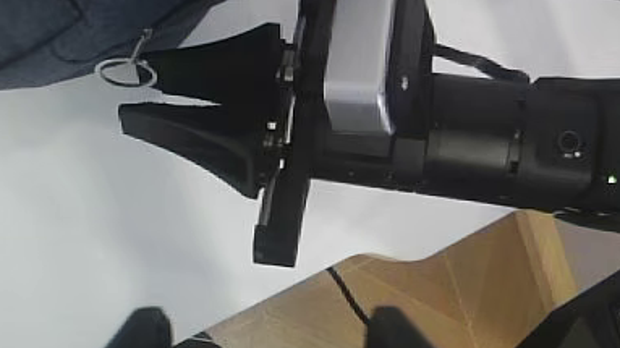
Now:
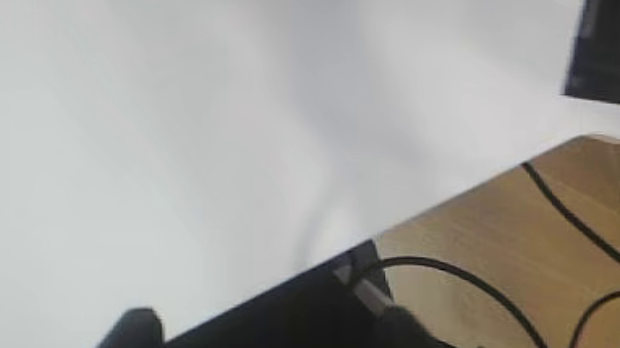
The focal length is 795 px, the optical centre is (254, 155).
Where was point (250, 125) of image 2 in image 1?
[67, 251]
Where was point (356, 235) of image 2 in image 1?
hidden
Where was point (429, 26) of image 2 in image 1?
hidden
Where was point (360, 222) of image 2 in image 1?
hidden
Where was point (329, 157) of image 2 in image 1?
[138, 277]
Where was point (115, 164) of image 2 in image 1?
out of view
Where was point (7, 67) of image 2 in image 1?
out of view
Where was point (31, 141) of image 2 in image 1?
out of view
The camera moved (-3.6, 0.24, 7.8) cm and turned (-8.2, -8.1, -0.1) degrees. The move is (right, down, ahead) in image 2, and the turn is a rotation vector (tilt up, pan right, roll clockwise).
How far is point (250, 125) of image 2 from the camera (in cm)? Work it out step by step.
Same point in image 1: (67, 251)
Lens distortion: small
With the camera's turn undone = (67, 251) rotated by (8.2, 8.1, 0.1) degrees = (184, 135)
Shift in x = 184 - 250 = -66 px
Pixels from centre = 184 - 254 = -70 px
Depth = (focal length * move right - pixels from centre * move ahead) / shift = (795 * (-3.6) - (-70) * 7.8) / (-66) = (-2862 - (-546)) / (-66) = -2316 / (-66) = 35.1 cm
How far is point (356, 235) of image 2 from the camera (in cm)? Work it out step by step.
Same point in image 1: hidden, so can't triangulate
Estimated depth ~ 37.7 cm
